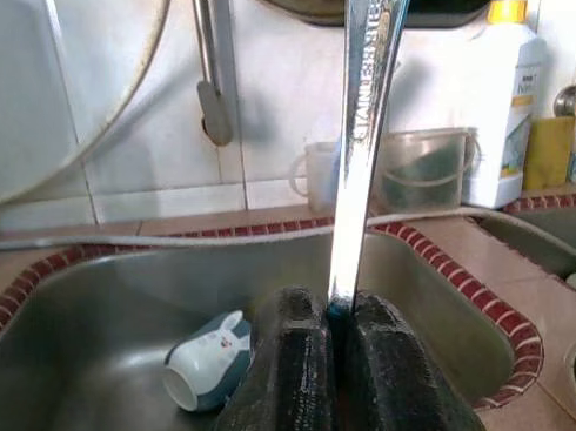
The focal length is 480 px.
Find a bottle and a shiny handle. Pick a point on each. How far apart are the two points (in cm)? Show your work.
Bottle: pixel (508, 53), depth ≈ 49.9 cm
Shiny handle: pixel (375, 18), depth ≈ 8.3 cm
Difference across the image ≈ 28.0 cm
Depth difference = 49.9 - 8.3 = 41.6 cm
Total distance = sqrt(difference across the image^2 + depth difference^2) = sqrt(28.0^2 + 41.6^2) = 50.1 cm
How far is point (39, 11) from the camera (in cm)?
48.5
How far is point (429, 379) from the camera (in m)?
0.067
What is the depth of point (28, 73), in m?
0.504
